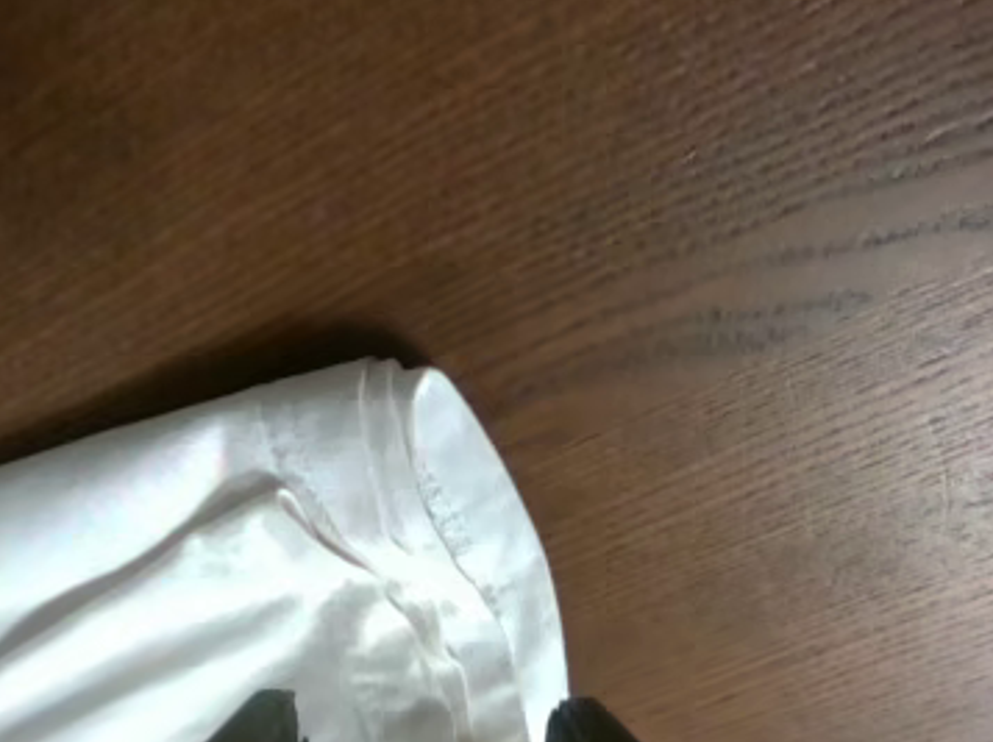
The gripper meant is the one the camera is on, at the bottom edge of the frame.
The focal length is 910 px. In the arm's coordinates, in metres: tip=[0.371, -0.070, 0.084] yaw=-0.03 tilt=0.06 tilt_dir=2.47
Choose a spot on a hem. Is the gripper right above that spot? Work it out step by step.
Hem: at (457, 551)
Where the gripper would land: (442, 423)
Error right in the image ≈ 0.004 m
Error up in the image ≈ -0.026 m
Image right, in the arm's axes = (cos(yaw), sin(yaw)) = (cos(-0.03), sin(-0.03)) = (1.000, -0.030)
Image up, in the arm's axes = (-sin(yaw), cos(yaw)) = (0.030, 1.000)
Move = error right · image right + error up · image up = 0.004 · (1.000, -0.030) + (-0.026) · (0.030, 1.000) = (0.003, -0.026) m
Goal = tip + move = (0.371, -0.070) + (0.003, -0.026) = (0.374, -0.096) m
Length of the move = √(0.003² + (-0.026)²) = 0.026 m
Lined up (within 0.02 m)? 0.026 ≥ 0.02, so no
